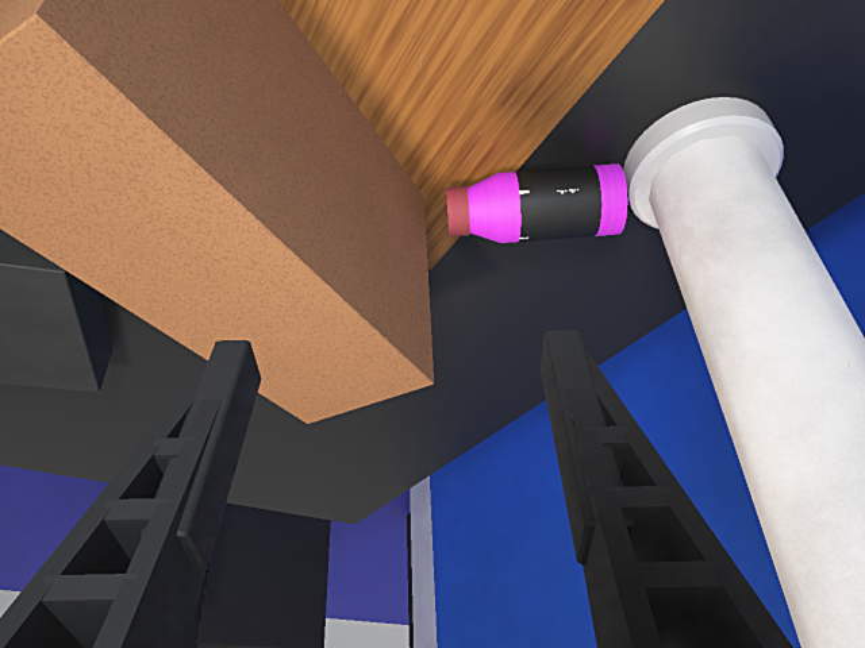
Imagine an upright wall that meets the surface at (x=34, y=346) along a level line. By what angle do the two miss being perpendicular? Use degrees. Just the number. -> 0
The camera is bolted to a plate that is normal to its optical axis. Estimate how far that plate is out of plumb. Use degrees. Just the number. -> 36
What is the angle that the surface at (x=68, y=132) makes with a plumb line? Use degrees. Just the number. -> 90
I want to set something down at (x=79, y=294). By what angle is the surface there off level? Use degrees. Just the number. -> 89
